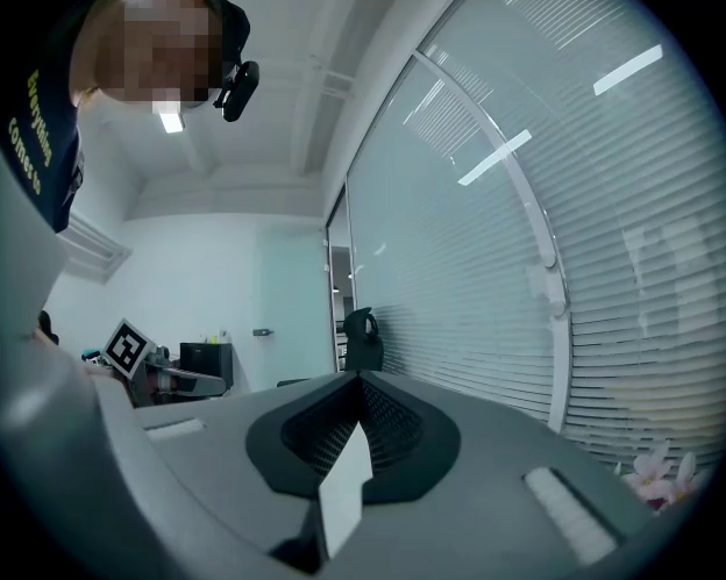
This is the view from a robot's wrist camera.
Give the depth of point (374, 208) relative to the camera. Close to 39 in.
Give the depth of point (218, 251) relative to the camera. Close to 68 in.
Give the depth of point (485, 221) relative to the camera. Close to 16 in.
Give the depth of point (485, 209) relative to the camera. Close to 16 in.
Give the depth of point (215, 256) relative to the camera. Close to 67 in.
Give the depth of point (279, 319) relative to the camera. Close to 74 in.
